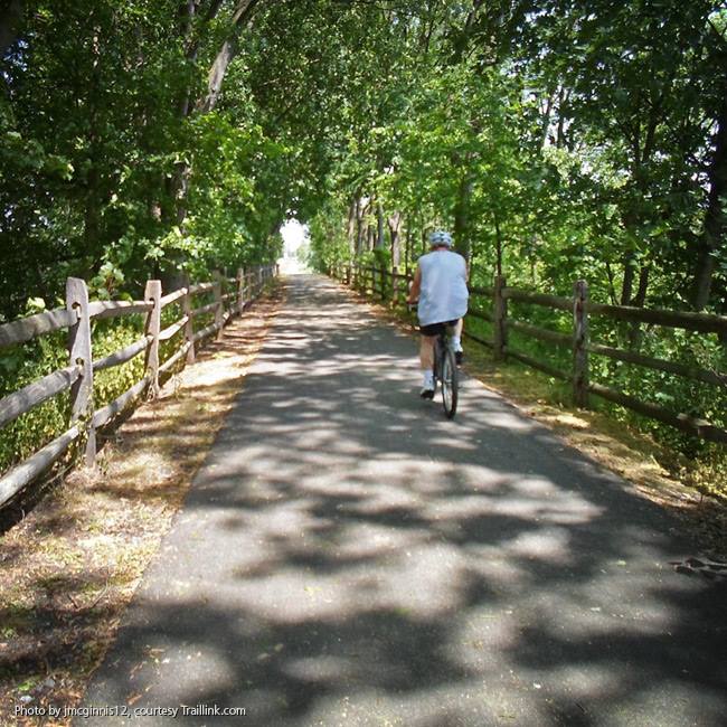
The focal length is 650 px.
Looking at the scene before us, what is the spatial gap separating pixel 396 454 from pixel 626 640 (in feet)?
9.21

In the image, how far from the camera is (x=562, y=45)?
7266 millimetres

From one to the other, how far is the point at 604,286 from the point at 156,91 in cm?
828

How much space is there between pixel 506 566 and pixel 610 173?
797 centimetres

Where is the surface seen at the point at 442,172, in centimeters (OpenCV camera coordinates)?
(164, -396, 1355)

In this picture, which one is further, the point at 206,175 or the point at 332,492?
the point at 206,175

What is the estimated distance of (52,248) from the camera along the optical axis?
9.90 metres

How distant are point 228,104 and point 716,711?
1694cm

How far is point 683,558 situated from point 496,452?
2065mm

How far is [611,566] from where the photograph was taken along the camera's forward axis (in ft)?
11.8

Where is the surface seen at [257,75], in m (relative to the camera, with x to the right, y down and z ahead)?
(-3.02, -8.24, 18.69)

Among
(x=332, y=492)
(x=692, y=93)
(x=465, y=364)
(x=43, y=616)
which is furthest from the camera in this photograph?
(x=465, y=364)

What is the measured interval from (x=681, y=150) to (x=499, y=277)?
127 inches

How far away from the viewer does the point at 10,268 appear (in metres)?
9.44

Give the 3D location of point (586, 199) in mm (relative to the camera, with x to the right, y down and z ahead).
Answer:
(2862, -2102, 8375)

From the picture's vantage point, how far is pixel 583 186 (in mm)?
8273

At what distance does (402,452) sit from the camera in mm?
5590

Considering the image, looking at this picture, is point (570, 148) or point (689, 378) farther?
point (570, 148)

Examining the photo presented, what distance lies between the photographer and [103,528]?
407cm

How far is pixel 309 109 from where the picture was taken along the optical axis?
18.5 meters

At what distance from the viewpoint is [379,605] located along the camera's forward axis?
3152mm

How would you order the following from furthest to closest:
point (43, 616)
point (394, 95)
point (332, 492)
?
point (394, 95)
point (332, 492)
point (43, 616)
